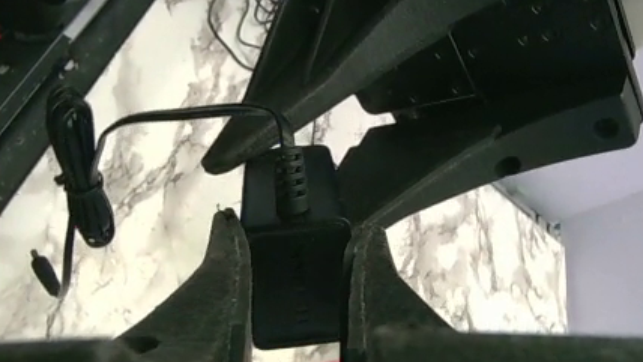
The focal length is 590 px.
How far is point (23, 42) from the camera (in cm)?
47.4
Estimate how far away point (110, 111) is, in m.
0.51
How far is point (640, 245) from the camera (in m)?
0.85
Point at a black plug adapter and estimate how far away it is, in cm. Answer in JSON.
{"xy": [296, 247], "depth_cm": 13.4}
